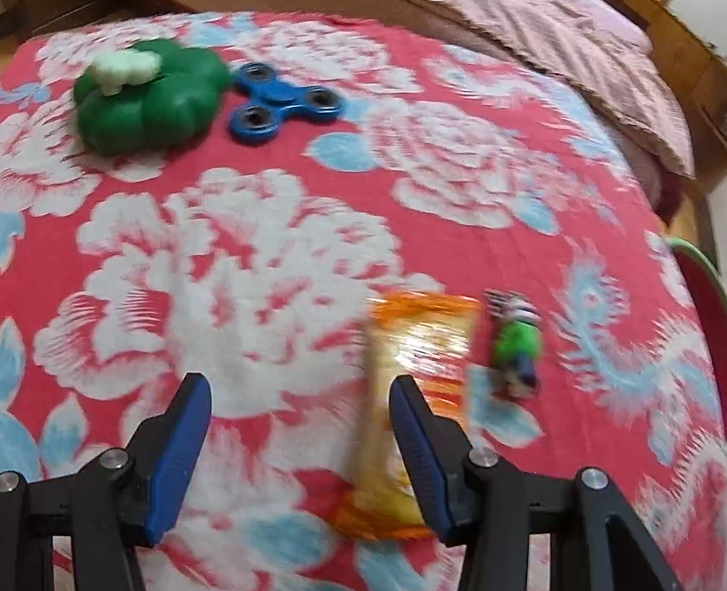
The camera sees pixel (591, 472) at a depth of 2.9 in.
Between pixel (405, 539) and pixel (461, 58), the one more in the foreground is pixel (405, 539).
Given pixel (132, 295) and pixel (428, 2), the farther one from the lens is pixel (428, 2).
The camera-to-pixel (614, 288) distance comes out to 8.9 in.
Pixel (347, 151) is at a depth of 8.1 in.
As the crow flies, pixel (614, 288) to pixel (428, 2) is 27.1 in.
